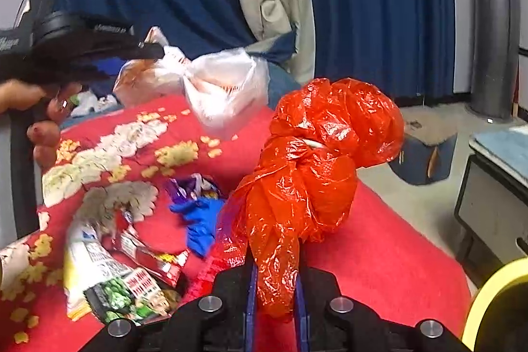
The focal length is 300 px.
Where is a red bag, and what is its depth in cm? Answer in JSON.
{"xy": [326, 128], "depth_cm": 13.5}
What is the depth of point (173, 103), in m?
0.626
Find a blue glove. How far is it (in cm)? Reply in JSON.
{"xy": [198, 213], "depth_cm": 24.8}
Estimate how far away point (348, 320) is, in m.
0.069
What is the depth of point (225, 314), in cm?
7.5
